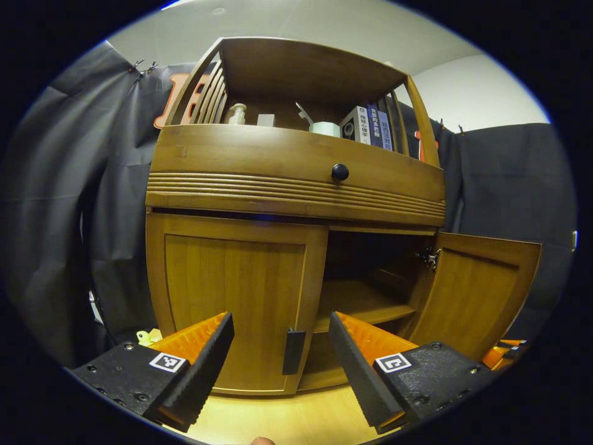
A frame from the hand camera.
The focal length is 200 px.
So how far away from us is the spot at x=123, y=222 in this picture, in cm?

Somewhere near 47.1 centimetres.

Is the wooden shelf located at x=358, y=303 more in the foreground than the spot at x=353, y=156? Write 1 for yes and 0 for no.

0

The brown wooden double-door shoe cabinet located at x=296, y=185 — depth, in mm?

I'd estimate 256 millimetres.

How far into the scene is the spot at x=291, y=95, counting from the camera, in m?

It's 0.601 metres away.

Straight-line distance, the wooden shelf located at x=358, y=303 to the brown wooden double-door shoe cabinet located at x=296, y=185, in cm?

Looks like 35.6 centimetres.

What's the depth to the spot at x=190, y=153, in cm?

About 22.2 centimetres from the camera.

